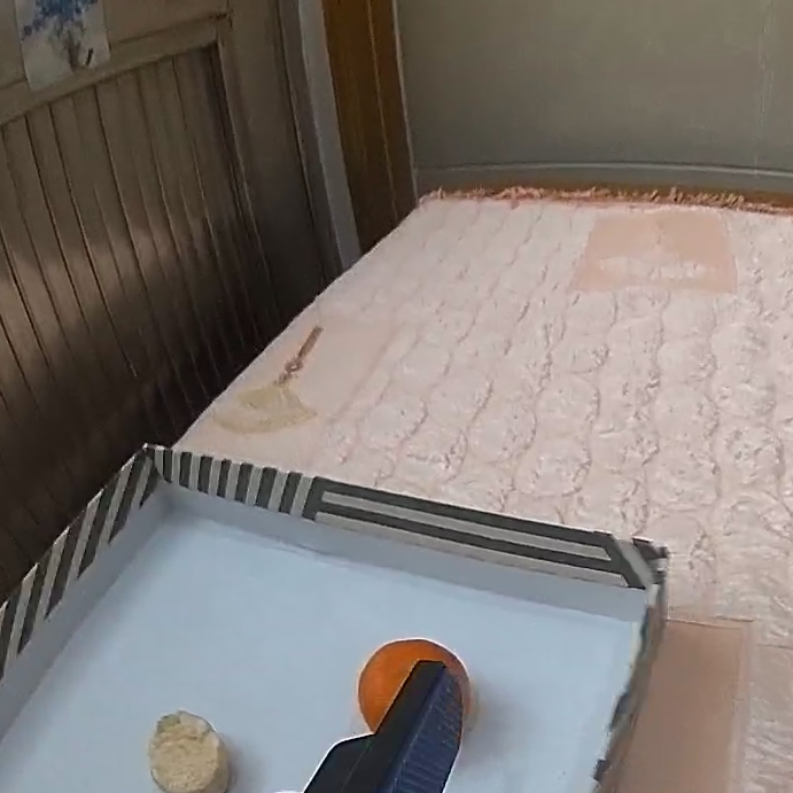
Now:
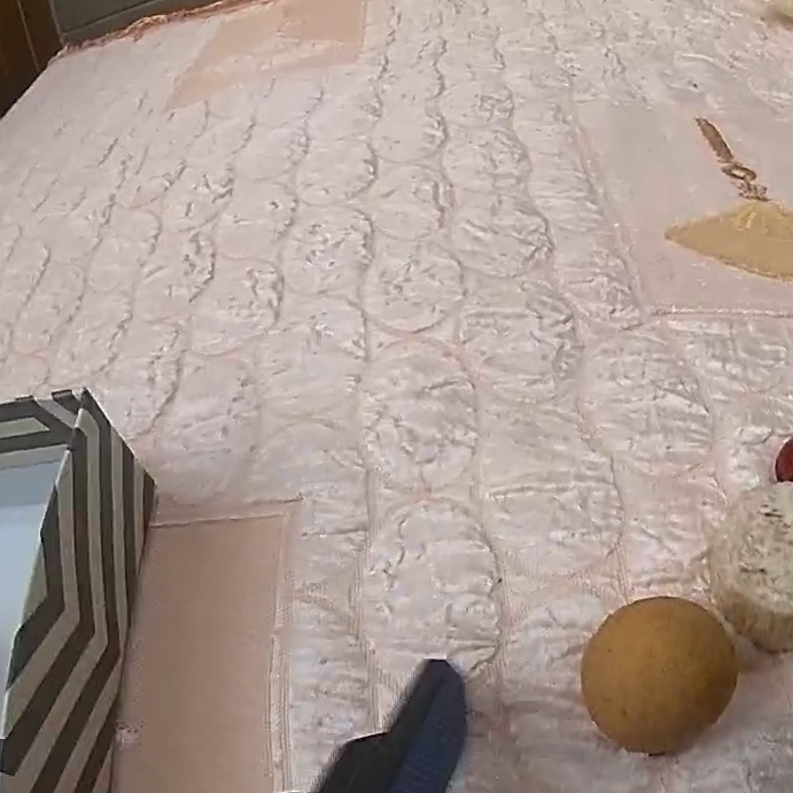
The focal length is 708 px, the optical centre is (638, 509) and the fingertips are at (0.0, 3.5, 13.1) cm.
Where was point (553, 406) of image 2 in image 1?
out of view
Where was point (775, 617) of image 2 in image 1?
out of view
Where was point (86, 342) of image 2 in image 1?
[550, 469]
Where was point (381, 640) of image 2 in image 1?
out of view
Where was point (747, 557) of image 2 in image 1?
out of view
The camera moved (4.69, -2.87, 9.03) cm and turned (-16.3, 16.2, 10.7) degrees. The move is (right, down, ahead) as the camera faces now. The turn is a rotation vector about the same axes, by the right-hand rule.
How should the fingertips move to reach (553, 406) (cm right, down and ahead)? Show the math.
In image 1: out of view, so can't triangulate
Estimated depth: about 16.7 cm
Right of the camera = (x - centre x) * depth / focal length = (553 - 638) * 16.7 / 708 = -2.0 cm
Down from the camera = (y - centre y) * depth / focal length = (406 - 509) * 16.7 / 708 = -2.4 cm
Offset = (right, down, depth) - fingertips = (-2.0, -2.4, 16.7) - (0.0, 3.5, 13.1) = (-2.0, -5.9, 3.6) cm
If I closed now, would that point be between the fingertips? no
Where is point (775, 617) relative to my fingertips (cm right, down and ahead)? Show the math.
In image 1: out of view, so can't triangulate
Estimated depth: about 12.7 cm
Right of the camera = (x - centre x) * depth / focal length = (775 - 638) * 12.7 / 708 = 2.5 cm
Down from the camera = (y - centre y) * depth / focal length = (617 - 509) * 12.7 / 708 = 1.9 cm
Offset = (right, down, depth) - fingertips = (2.5, 1.9, 12.7) - (0.0, 3.5, 13.1) = (2.5, -1.6, -0.4) cm
If I closed now, would that point be between the fingertips? maybe
